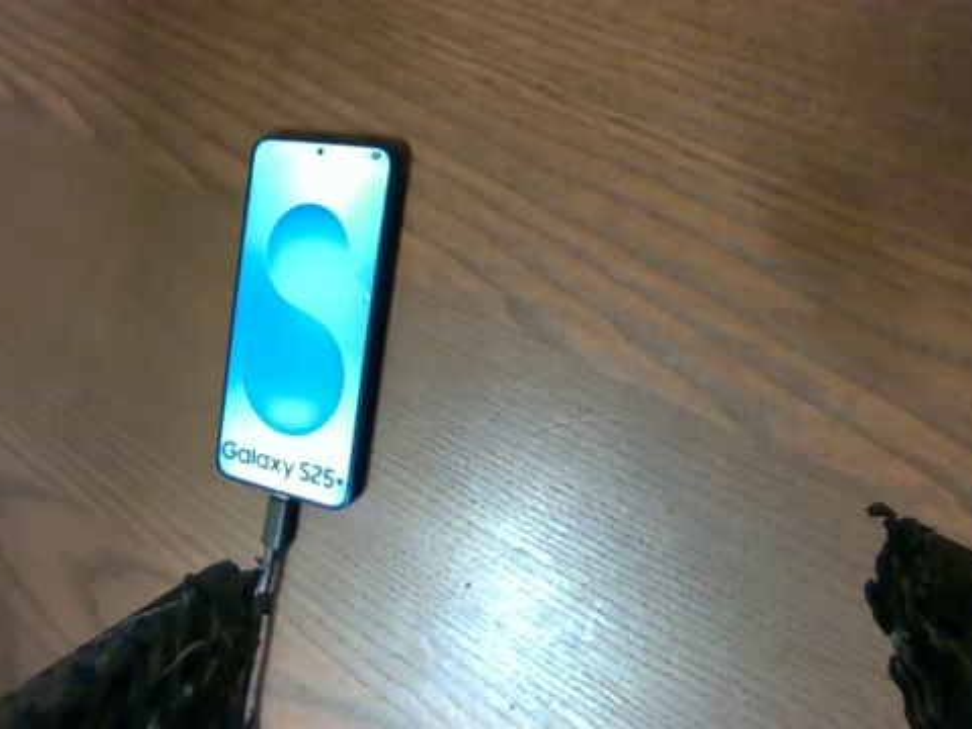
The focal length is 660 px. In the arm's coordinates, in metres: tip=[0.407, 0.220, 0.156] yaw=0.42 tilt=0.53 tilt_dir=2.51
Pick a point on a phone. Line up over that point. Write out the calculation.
Phone: pixel (327, 181)
Spot straight below the gripper: (664, 463)
Error right in the picture: about -0.141 m
Error up in the picture: about 0.117 m
Picture right, in the arm's axes = (cos(yaw), sin(yaw)) = (cos(0.42), sin(0.42)) = (0.913, 0.408)
Picture up, in the arm's axes = (-sin(yaw), cos(yaw)) = (-0.408, 0.913)
Move = error right * picture right + error up * picture up = -0.141 * (0.913, 0.408) + 0.117 * (-0.408, 0.913) = (-0.176, 0.049) m
Goal = tip + move = (0.407, 0.220) + (-0.176, 0.049) = (0.231, 0.269) m
Distance to move = sqrt((-0.176)^2 + 0.049^2) = 0.183 m
Lined up before moving (within 0.02 m)? 0.183 >= 0.02, so no
